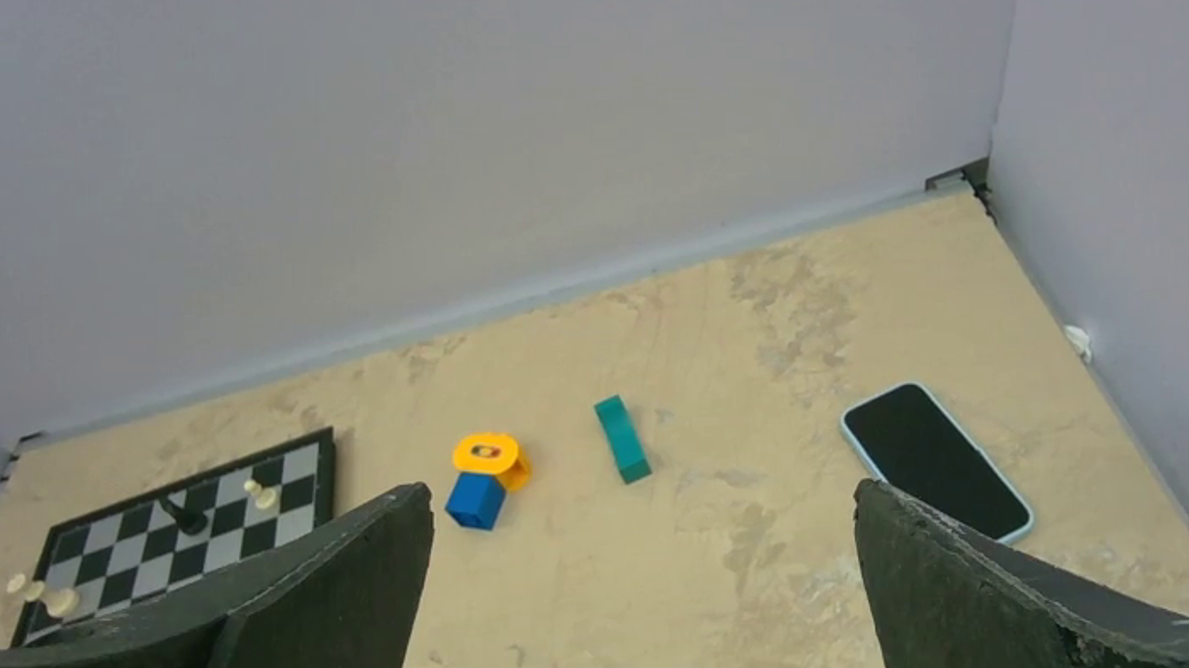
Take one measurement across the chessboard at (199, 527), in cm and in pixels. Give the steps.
Real span: about 30.0 cm
Endpoints: (46, 583), (333, 479)
Apparent span = sqrt((333 - 46)^2 + (583 - 479)^2) = 305 px
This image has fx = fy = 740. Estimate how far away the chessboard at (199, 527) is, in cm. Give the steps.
Depth = focal length * real span / apparent span = 740 * 30.0 / 305 = 72.8 cm
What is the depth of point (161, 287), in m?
0.739
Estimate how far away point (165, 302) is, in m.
0.755
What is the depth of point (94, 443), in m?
0.835
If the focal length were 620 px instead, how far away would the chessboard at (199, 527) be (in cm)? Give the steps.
Depth = focal length * real span / apparent span = 620 * 30.0 / 305 = 61.0 cm
